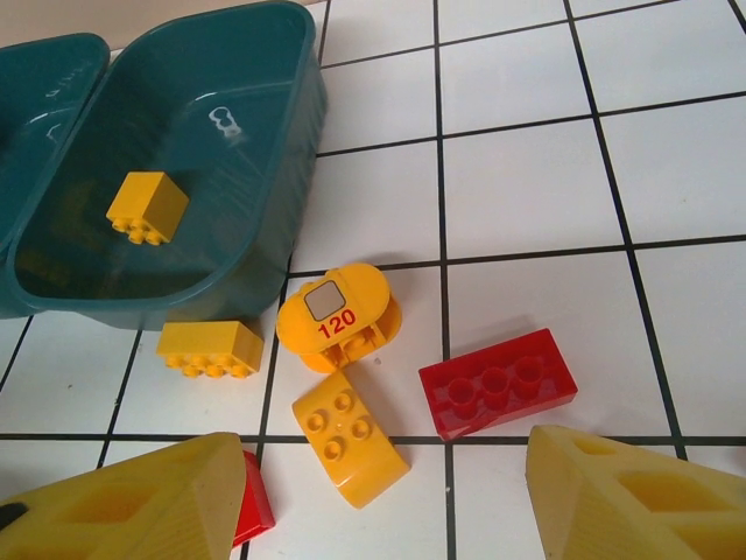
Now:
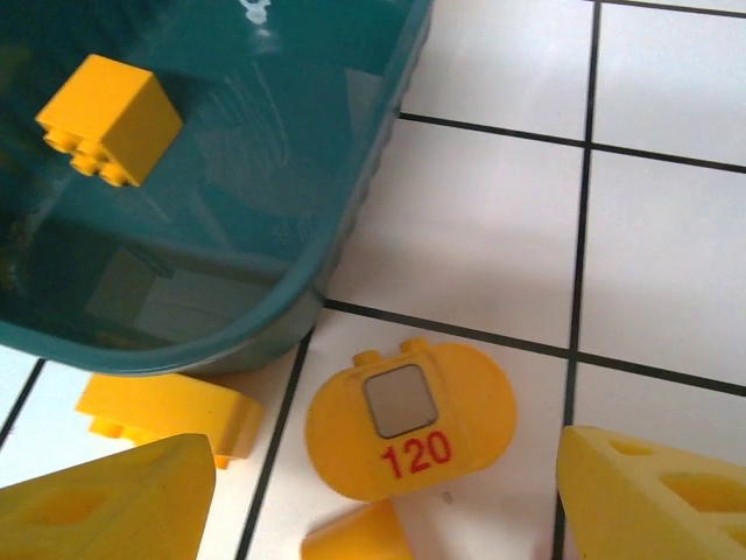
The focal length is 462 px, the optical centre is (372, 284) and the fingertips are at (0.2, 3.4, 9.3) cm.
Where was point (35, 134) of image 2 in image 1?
[106, 226]
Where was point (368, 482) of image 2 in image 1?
[312, 344]
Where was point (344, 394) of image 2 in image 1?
[294, 305]
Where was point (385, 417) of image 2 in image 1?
[317, 310]
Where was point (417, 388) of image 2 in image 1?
[333, 292]
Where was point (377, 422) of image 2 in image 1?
[313, 314]
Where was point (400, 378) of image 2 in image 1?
[323, 289]
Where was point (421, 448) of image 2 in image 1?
[339, 320]
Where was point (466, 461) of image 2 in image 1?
[364, 319]
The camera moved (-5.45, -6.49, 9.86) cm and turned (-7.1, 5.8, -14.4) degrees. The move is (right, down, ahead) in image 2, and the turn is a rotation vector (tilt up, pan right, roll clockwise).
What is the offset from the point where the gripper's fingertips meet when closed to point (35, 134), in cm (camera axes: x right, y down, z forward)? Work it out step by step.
Match in image 1: (106, 226)
Lens distortion: small
Without the rotation = (106, 226) rotated by (7.1, -5.8, 14.4) degrees = (63, 83)
Parallax in y = 83 - 134 = -51 px
Pixels from centre = 83 - 284 = -201 px
Depth = (focal length * move down - pixels from centre * move ahead) / parallax = (462 * (-6.49) - (-201) * 9.86) / (-51) = (-2998.38 - (-1981.86)) / (-51) = -1016.52 / (-51) = 19.9 cm
Right of the camera ~ -14.7 cm
Down from the camera ~ -6.6 cm
Offset = (right, down, depth) - fingertips = (-14.7, -6.6, 19.9) - (0.2, 3.4, 9.3) = (-14.9, -10.0, 10.6) cm
Between the fingers? no
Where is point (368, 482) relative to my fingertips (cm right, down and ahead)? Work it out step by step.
Match in image 1: (312, 344)
Lens distortion: small
Without the rotation = (312, 344) rotated by (7.1, -5.8, 14.4) degrees = (258, 265)
Parallax in y = 265 - 482 = -217 px
Pixels from centre = 265 - 284 = -19 px
Depth = (focal length * move down - pixels from centre * move ahead) / parallax = (462 * (-6.49) - (-19) * 9.86) / (-217) = (-2998.38 - (-187.34)) / (-217) = -2811.04 / (-217) = 13.0 cm
Right of the camera = (x - centre x) * depth / focal length = (368 - 372) * 13.0 / 462 = -0.1 cm
Down from the camera = (y - centre y) * depth / focal length = (482 - 284) * 13.0 / 462 = 5.6 cm
Offset = (right, down, depth) - fingertips = (-0.1, 5.6, 13.0) - (0.2, 3.4, 9.3) = (-0.3, 2.2, 3.7) cm
Between the fingers? no
